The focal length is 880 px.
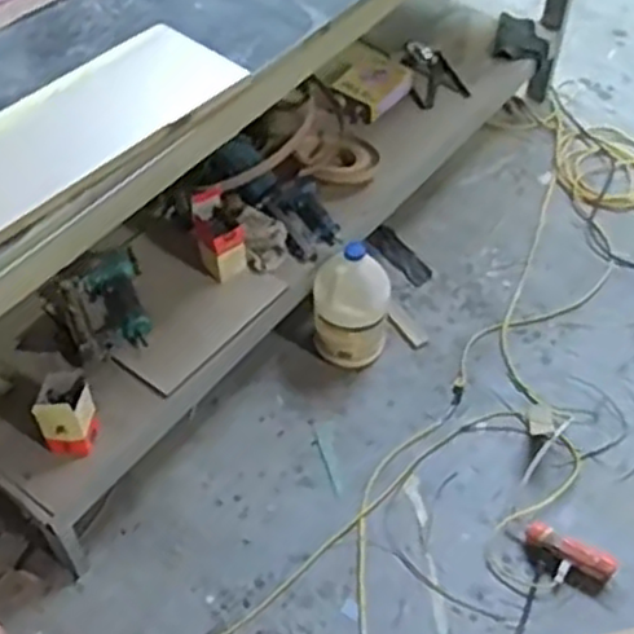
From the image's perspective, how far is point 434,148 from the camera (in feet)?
6.395

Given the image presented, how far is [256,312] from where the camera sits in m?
1.650

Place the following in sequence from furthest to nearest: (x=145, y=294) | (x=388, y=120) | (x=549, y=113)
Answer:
1. (x=549, y=113)
2. (x=388, y=120)
3. (x=145, y=294)

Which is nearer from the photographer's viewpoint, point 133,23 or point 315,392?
point 133,23

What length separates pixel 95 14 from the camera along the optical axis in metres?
1.390

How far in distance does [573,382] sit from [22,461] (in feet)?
3.588

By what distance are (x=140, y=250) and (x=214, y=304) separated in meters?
0.186

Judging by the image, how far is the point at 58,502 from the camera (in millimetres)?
1416

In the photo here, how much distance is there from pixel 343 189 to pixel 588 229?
643 millimetres

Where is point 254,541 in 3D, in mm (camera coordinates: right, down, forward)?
(-116, 414, 1606)

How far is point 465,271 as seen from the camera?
6.566ft

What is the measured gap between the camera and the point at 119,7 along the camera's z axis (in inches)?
55.13

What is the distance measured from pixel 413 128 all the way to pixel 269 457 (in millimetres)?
795

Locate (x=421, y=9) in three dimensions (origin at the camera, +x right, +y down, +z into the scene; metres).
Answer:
(0.263, -0.776, 2.252)

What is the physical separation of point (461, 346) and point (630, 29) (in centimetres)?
128.6

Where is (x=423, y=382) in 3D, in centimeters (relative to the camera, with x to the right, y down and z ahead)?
(22.1, 13.5, 181.6)

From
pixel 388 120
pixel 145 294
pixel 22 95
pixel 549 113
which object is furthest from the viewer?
pixel 549 113

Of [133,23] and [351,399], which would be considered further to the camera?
[351,399]

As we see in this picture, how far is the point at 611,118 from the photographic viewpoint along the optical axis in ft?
7.584

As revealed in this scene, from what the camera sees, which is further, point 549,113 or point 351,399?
point 549,113

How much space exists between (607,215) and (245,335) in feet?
3.239

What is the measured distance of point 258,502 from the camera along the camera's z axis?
1653mm

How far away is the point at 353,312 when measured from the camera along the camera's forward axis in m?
1.685
